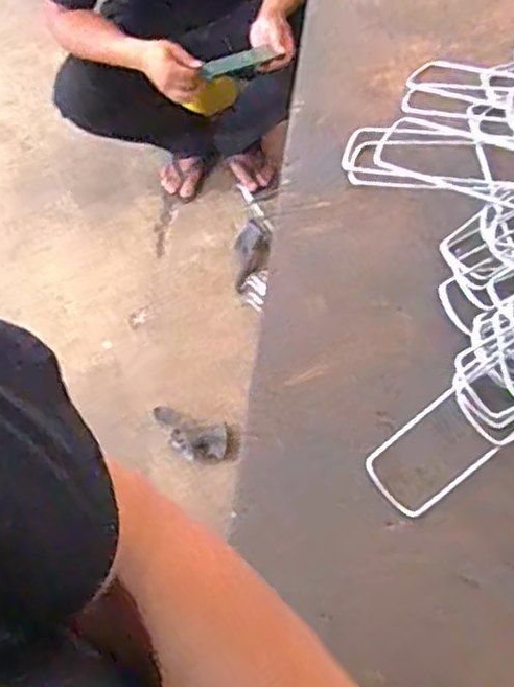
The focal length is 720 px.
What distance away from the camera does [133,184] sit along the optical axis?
1803 millimetres

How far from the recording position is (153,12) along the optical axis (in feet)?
4.975

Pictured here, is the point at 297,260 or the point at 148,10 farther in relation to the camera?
the point at 148,10

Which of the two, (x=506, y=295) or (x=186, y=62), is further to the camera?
(x=186, y=62)

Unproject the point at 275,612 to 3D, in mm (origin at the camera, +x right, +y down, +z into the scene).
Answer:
(9, 136, 366)

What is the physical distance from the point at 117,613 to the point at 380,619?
0.907 ft

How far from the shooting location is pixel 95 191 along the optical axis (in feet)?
5.985

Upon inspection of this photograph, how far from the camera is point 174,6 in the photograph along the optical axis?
150.4 cm

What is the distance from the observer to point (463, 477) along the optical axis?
57.6 cm

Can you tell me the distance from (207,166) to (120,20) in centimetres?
39.4

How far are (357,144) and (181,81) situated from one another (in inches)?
30.67

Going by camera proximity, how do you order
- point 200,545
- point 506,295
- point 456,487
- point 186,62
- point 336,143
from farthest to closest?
point 186,62, point 336,143, point 506,295, point 456,487, point 200,545

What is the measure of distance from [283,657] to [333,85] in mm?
599

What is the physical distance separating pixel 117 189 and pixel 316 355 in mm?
1319

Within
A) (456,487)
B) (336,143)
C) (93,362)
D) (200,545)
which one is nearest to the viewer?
(200,545)

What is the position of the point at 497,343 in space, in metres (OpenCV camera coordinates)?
(0.195, 0.000, 0.587)

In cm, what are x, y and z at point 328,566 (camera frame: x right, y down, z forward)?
(5.4, 17.0, 55.1)

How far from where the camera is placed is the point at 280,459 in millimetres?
584

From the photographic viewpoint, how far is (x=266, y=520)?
1.848 feet

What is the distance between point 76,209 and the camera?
1842mm

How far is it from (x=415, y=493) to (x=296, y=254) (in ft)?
0.812

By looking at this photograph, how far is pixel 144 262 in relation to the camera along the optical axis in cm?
183.0

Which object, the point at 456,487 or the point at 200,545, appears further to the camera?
the point at 456,487
